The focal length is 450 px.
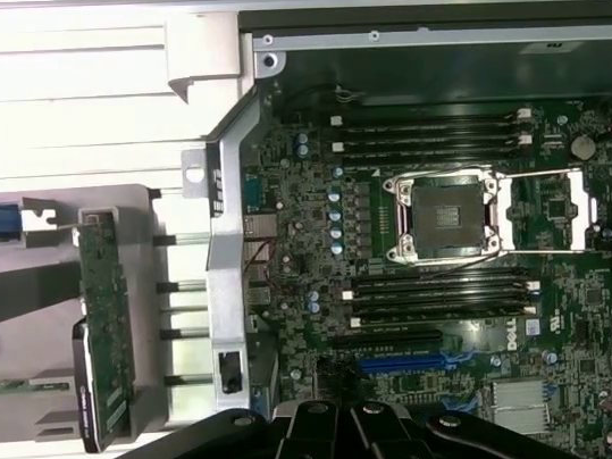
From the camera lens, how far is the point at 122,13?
37.8 centimetres

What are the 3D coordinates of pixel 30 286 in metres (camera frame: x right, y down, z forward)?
(-0.188, 0.039, 0.306)

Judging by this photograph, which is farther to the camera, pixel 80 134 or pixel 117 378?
pixel 80 134

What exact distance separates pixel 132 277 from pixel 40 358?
0.102m

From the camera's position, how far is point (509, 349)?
361 mm

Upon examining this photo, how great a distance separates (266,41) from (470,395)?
31.2 cm

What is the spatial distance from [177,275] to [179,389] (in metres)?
0.097

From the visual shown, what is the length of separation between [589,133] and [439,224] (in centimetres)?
14.5

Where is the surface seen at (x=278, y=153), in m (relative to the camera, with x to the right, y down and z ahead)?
(-0.022, -0.060, 0.360)

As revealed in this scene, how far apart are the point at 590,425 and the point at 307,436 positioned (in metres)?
0.381

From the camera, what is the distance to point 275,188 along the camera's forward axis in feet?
1.180

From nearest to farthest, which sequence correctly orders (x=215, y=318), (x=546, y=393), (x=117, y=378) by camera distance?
(x=215, y=318) → (x=117, y=378) → (x=546, y=393)

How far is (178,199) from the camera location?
379 millimetres

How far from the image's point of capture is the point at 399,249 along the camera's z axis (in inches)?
14.10

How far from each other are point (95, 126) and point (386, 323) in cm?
29.1

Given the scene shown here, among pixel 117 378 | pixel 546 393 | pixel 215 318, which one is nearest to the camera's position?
pixel 215 318

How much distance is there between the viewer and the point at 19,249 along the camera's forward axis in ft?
1.209

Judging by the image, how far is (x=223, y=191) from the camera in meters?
0.225

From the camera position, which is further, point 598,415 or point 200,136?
point 598,415

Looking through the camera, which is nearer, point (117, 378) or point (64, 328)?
point (117, 378)

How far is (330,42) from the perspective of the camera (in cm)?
21.0

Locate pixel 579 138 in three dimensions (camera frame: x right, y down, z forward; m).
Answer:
(0.221, -0.074, 0.354)

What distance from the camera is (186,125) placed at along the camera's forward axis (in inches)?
14.89
